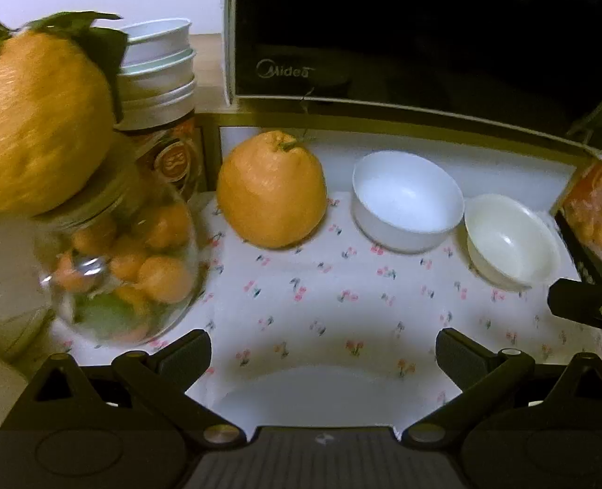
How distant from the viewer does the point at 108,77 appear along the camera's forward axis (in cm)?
17.2

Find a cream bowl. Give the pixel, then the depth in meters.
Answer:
[511, 239], 0.330 meters

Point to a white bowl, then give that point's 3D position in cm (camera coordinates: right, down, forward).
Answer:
[408,202], at (11.2, -4.5, 35.2)

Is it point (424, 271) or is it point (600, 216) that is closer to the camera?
point (424, 271)

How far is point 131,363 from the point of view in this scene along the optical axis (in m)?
0.087

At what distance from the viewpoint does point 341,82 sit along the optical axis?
0.247 meters

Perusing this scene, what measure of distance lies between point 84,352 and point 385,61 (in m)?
0.323

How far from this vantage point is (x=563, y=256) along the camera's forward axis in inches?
12.94

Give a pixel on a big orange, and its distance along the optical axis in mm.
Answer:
(272, 190), 257 mm

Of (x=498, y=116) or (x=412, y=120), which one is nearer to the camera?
(x=498, y=116)

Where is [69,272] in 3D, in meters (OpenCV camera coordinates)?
(-0.152, 0.017, 0.192)

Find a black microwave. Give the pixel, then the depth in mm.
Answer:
(420, 26), 207 mm

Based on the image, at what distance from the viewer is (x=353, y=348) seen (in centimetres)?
25.4

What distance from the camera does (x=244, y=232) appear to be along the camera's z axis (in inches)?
11.36

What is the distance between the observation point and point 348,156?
0.355 metres

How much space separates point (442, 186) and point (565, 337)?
0.204 meters

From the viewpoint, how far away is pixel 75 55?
0.123 m

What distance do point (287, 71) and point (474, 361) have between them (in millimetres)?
229

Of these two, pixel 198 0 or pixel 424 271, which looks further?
pixel 198 0

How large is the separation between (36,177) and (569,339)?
0.430 metres

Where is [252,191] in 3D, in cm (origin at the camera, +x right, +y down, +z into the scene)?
(-3.7, -4.0, 26.0)
